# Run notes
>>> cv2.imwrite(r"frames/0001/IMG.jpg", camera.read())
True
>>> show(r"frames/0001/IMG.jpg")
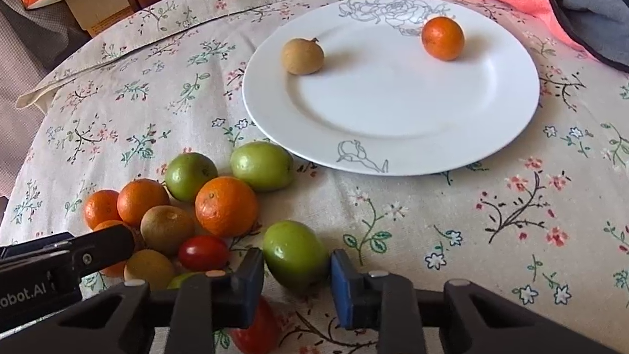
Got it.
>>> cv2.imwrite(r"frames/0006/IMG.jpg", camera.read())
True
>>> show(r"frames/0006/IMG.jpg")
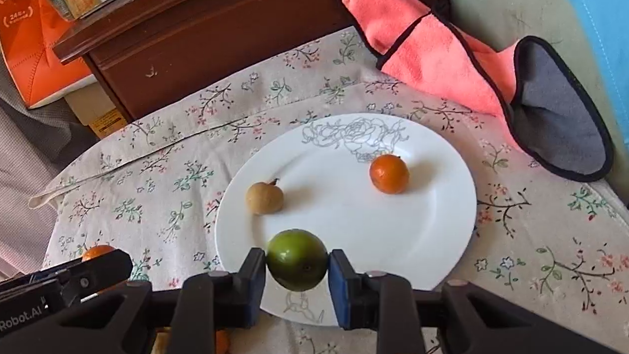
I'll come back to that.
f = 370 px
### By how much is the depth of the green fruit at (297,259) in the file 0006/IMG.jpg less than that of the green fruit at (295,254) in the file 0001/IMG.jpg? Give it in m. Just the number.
0.024

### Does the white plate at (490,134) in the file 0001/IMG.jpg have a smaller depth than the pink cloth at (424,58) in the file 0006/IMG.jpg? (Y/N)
Y.

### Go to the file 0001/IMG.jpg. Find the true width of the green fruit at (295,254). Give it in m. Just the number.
0.026

